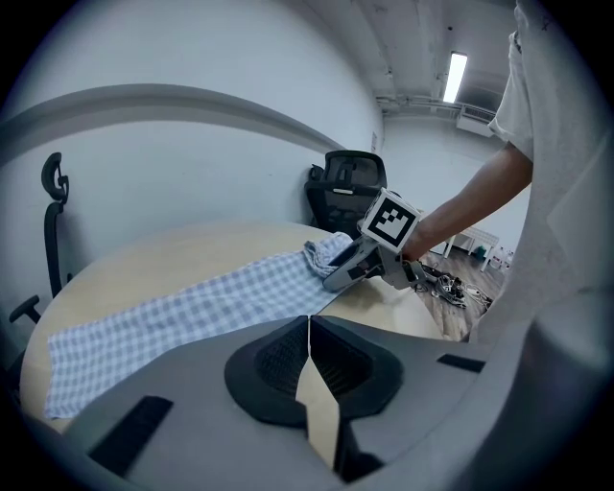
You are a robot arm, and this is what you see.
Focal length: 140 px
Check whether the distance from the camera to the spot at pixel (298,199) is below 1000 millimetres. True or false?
False
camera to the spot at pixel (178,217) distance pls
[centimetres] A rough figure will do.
72 centimetres
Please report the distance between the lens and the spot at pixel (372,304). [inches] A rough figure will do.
10 inches
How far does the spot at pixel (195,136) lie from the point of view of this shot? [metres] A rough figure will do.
0.63 metres
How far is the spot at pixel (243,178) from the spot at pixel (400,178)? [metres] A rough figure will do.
3.64 metres
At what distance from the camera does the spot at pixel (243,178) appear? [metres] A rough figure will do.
1.00 metres
